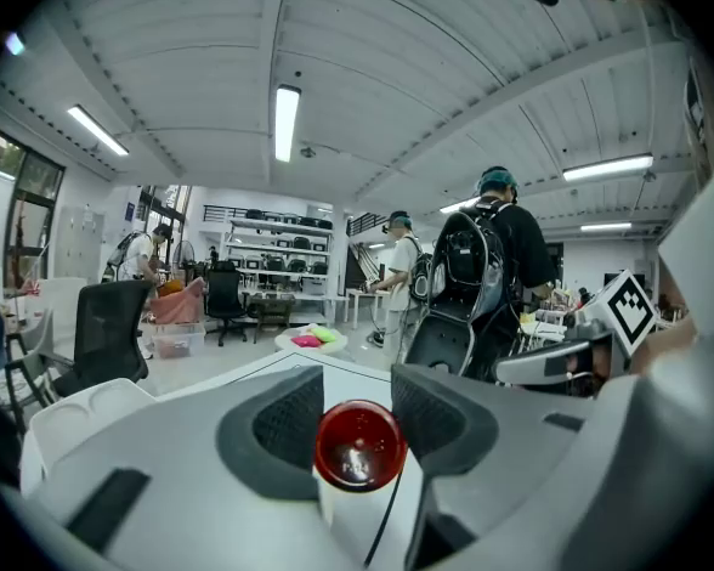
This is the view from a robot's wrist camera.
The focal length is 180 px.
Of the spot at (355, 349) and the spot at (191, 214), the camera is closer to the spot at (355, 349).
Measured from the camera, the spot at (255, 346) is 2.2 m away.
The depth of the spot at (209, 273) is 2.2 m.
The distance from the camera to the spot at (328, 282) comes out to 3.5 m.
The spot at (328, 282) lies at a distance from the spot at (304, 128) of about 2.6 m.
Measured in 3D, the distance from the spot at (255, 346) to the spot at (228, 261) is 1.4 m.
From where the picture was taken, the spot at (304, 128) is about 1.8 m away.
